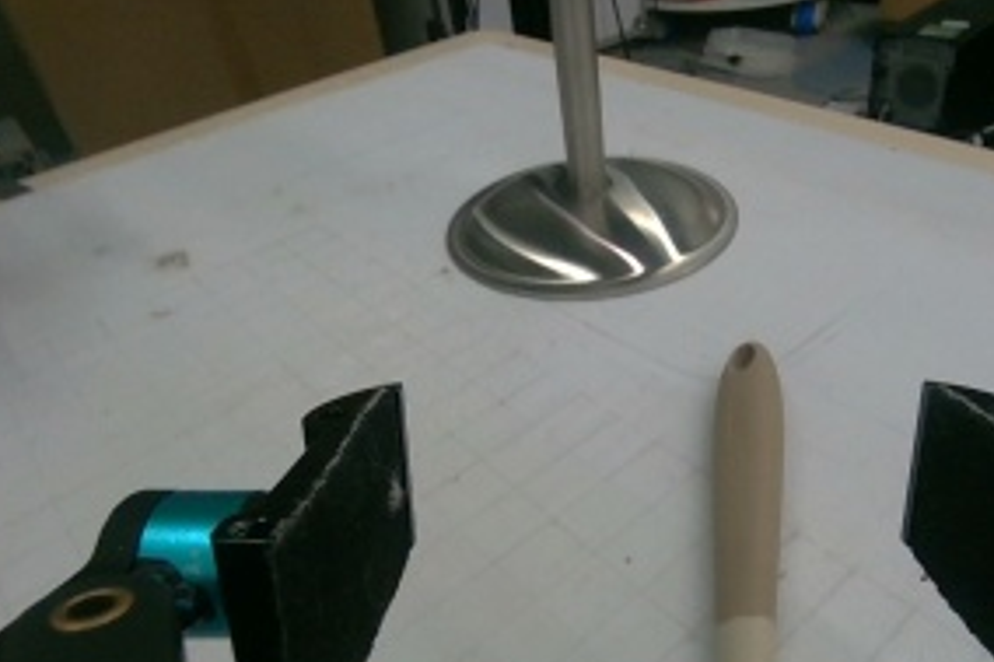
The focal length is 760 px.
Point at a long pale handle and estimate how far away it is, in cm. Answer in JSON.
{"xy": [747, 401], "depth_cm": 25.5}
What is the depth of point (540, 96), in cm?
54.4
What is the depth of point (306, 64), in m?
1.840
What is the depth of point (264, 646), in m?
0.066
